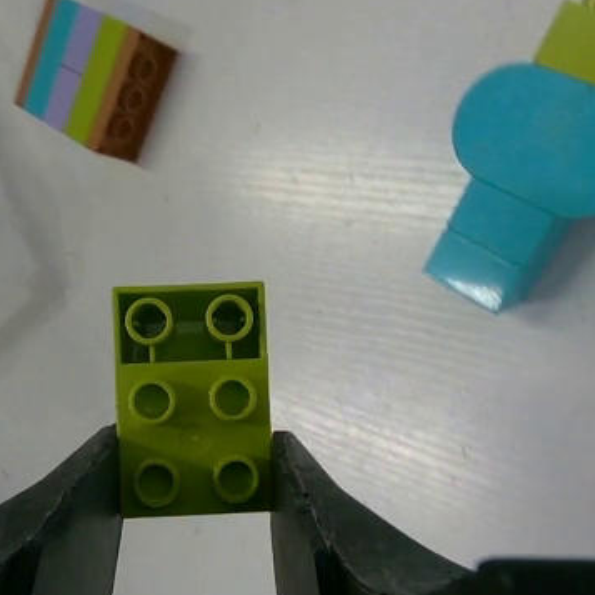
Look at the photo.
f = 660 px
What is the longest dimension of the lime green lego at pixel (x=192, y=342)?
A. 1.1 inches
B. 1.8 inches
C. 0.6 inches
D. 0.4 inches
B. 1.8 inches
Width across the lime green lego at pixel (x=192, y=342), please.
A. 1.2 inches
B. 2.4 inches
A. 1.2 inches
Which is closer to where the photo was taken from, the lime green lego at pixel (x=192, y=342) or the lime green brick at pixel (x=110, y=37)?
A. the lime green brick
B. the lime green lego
B. the lime green lego
